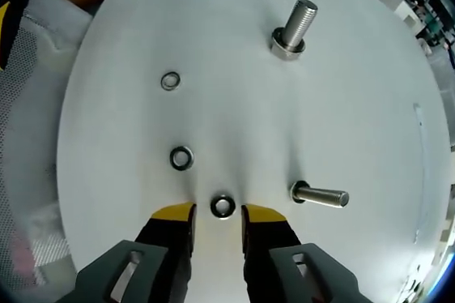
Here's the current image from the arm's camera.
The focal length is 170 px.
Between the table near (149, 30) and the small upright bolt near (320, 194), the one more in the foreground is the small upright bolt.
